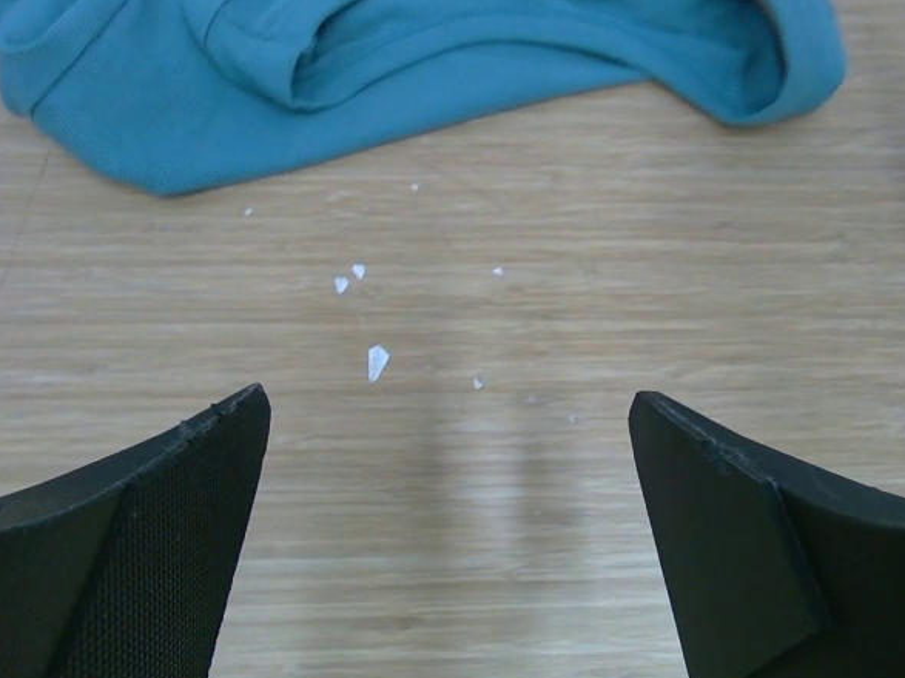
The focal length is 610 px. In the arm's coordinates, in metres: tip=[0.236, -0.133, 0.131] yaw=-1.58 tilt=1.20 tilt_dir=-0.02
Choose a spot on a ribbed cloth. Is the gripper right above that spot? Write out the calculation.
Ribbed cloth: at (184, 76)
Where the gripper would land: (447, 464)
Gap right in the image: about -0.128 m
Gap up in the image: about 0.179 m
Image right, in the arm's axes = (cos(yaw), sin(yaw)) = (cos(-1.58), sin(-1.58)) = (-0.009, -1.000)
Image up, in the arm's axes = (-sin(yaw), cos(yaw)) = (1.000, -0.009)
Move = gap right * image right + gap up * image up = -0.128 * (-0.009, -1.000) + 0.179 * (1.000, -0.009) = (0.180, 0.126) m
Goal = tip + move = (0.236, -0.133) + (0.180, 0.126) = (0.416, -0.007) m
Distance to move = sqrt(0.180^2 + 0.126^2) = 0.220 m
Lined up (within 0.02 m)? 0.220 >= 0.02, so no
